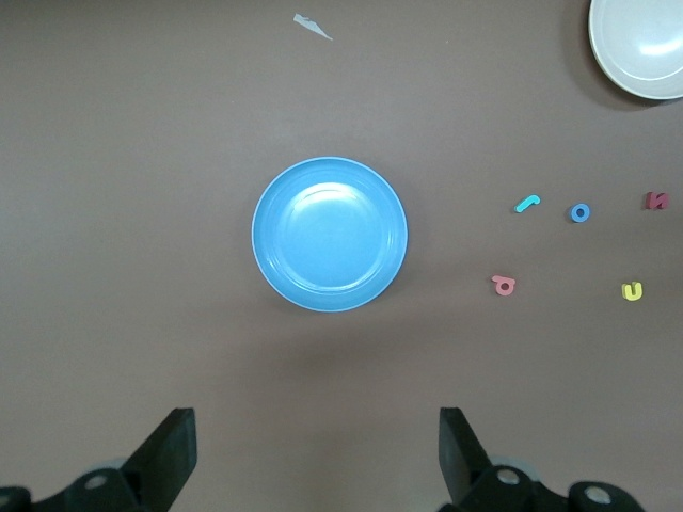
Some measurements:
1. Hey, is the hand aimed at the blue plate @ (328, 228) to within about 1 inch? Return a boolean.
False
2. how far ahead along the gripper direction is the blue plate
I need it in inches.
15.2 inches.
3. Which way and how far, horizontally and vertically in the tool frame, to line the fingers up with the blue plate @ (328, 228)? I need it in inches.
0.5 inches left / 2.8 inches up.
